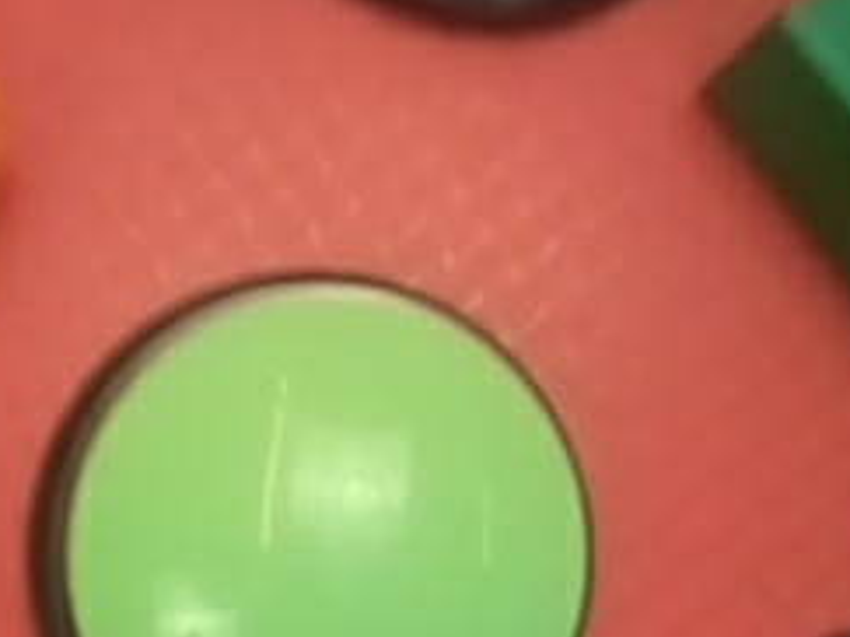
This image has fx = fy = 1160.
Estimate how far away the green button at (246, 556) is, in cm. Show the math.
Physical size ≈ 7.5 cm
Endpoints: (33, 556), (589, 556)
Apparent size = 589 - 33 = 556 px
Distance = focal length · physical size / apparent size = 1160 · 7.5 / 556 = 15.6 cm
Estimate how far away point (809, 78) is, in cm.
18.0
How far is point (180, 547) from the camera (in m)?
0.149
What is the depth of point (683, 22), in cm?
20.6
